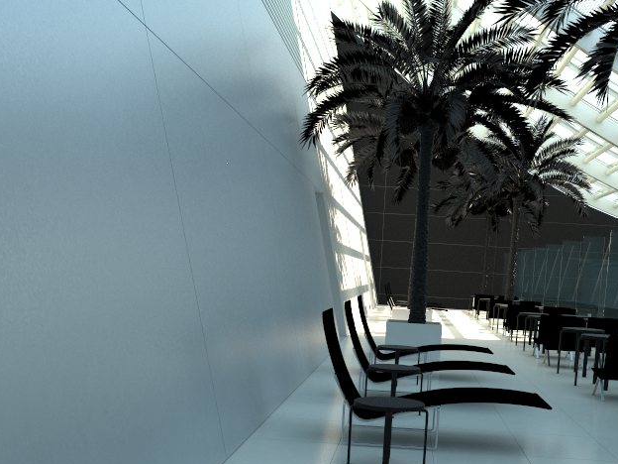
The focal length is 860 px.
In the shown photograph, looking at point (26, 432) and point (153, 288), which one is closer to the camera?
point (26, 432)

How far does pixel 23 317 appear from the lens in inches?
146

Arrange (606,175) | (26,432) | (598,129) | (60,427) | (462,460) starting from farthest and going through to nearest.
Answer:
(606,175)
(598,129)
(462,460)
(60,427)
(26,432)

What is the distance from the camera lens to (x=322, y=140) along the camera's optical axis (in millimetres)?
22572

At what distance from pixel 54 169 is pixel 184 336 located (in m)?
2.01

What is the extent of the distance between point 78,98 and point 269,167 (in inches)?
279

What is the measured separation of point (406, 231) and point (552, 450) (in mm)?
33022

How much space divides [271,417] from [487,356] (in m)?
8.91

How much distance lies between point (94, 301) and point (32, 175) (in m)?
0.75

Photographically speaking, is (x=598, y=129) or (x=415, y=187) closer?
(x=598, y=129)

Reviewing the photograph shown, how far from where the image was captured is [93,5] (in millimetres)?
5634

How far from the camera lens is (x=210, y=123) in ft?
28.0

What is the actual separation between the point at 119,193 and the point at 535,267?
82.4ft

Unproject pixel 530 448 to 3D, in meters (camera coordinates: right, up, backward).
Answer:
(2.01, -1.94, -7.54)

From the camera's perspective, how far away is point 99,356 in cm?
446

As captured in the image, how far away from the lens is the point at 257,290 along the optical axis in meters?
9.36

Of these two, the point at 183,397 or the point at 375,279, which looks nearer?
the point at 183,397

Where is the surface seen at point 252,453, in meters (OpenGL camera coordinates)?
(-0.47, -1.78, -6.86)

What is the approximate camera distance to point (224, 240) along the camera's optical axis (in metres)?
8.12

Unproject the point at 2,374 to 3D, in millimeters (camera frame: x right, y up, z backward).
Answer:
(-1193, -557, -3419)

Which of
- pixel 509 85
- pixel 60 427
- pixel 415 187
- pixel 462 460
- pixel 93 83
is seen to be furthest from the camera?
pixel 415 187

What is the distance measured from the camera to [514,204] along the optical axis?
28648mm

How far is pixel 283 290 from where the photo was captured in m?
11.2
